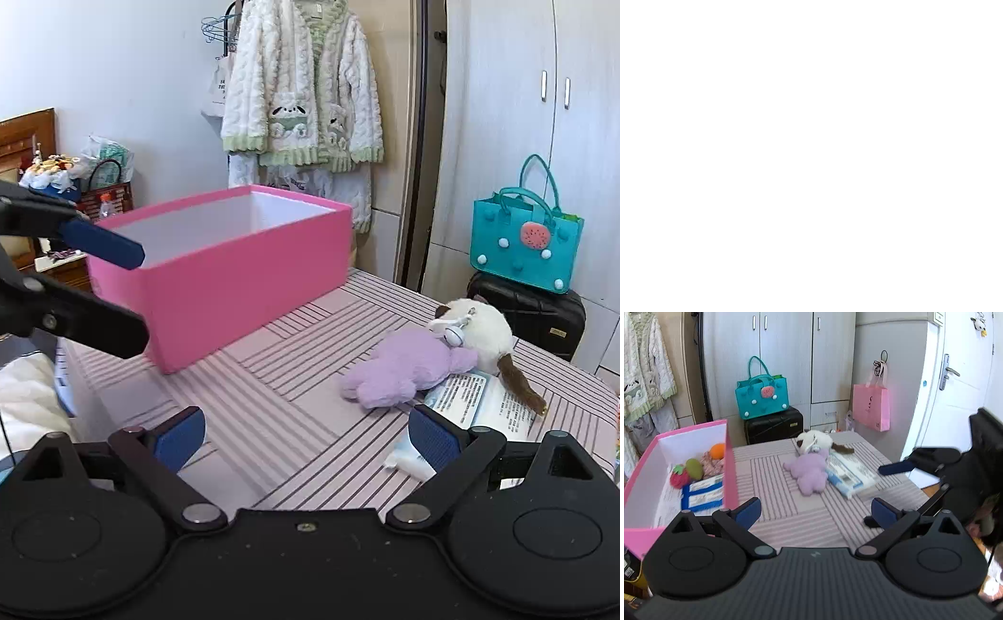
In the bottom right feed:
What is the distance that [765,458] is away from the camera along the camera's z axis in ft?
1.451

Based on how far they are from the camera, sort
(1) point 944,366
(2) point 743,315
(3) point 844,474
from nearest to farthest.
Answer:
(3) point 844,474
(1) point 944,366
(2) point 743,315

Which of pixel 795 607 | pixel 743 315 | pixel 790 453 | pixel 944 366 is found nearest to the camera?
pixel 795 607

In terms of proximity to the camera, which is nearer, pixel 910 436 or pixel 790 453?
pixel 790 453

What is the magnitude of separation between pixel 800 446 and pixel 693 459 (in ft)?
0.840

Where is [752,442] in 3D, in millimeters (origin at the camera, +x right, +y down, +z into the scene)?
(-363, -93, 994)

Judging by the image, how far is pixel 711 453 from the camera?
0.373m

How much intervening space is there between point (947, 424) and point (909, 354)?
545 millimetres

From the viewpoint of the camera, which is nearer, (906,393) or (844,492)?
(844,492)

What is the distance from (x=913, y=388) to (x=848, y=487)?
76.2cm

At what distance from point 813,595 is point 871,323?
4.463 ft

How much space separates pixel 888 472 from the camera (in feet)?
0.785

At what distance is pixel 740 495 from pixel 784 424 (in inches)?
29.42

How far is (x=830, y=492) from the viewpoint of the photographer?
1.173 ft

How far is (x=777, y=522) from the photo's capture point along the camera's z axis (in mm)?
290

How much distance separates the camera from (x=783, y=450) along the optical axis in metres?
0.478

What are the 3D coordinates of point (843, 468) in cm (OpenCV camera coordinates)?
(6.4, 2.2, 39.5)

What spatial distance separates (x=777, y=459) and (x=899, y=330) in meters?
0.976

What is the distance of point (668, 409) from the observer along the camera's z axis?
0.849m

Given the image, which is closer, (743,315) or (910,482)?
(910,482)

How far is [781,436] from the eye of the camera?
105.4 cm

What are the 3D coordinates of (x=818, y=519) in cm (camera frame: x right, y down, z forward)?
(0.6, 10.7, 30.0)

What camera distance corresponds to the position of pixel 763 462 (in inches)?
16.90
